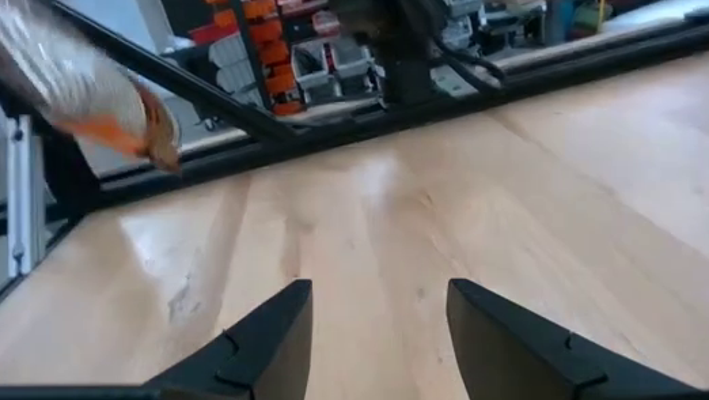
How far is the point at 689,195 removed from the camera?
9.64 inches

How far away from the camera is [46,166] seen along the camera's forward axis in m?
0.419

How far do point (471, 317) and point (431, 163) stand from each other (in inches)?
11.07

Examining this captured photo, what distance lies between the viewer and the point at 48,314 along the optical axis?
0.930 ft

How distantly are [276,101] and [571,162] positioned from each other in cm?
231.6

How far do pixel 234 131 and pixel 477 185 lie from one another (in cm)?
30.0

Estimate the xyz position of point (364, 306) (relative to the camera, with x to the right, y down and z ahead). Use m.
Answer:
(0.005, 0.054, 0.221)

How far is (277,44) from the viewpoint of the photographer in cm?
233.9

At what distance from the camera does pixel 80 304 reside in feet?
0.940

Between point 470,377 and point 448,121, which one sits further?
point 448,121

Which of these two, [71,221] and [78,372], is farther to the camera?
[71,221]

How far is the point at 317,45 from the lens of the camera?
80.61 inches

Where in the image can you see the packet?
[78, 74]

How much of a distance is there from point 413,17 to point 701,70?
0.872ft

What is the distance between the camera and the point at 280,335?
0.235 feet

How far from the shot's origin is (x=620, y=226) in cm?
23.4

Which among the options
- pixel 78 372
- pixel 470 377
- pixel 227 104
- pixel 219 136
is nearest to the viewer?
pixel 470 377

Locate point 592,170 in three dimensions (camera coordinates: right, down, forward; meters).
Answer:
(0.154, -0.019, 0.292)
